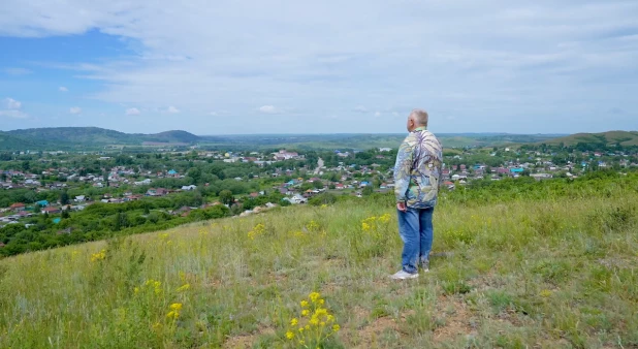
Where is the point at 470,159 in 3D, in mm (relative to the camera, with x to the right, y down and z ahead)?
(14184, -1404, 35875)

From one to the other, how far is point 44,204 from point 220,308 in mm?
42445

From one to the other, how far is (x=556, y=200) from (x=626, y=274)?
5.22 m

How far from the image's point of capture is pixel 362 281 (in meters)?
4.66

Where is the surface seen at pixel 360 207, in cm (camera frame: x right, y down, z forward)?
(128, 100, 1174)

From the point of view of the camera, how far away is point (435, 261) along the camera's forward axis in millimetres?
5172

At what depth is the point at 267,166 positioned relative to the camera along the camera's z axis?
60875mm

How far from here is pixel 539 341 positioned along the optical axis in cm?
300

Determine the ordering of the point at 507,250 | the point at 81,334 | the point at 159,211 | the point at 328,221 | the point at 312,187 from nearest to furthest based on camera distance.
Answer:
the point at 81,334 → the point at 507,250 → the point at 328,221 → the point at 159,211 → the point at 312,187

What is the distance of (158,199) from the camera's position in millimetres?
37594

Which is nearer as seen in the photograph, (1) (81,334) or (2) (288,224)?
(1) (81,334)

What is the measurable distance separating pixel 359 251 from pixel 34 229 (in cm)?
2665

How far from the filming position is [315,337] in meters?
3.32

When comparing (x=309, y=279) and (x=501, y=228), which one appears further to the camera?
(x=501, y=228)

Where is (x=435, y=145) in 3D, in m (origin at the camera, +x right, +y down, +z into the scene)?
(1.39, -0.35, 4.57)

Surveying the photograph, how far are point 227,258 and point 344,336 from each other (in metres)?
3.19

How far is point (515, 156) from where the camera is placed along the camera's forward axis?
1524 inches

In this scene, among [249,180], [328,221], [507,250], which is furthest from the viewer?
[249,180]

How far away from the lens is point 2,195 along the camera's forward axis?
130ft

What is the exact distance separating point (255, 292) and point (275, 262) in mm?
1120

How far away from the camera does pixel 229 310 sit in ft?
13.4

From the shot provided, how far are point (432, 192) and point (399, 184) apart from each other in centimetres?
41

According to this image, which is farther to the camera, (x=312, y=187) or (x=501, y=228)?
(x=312, y=187)
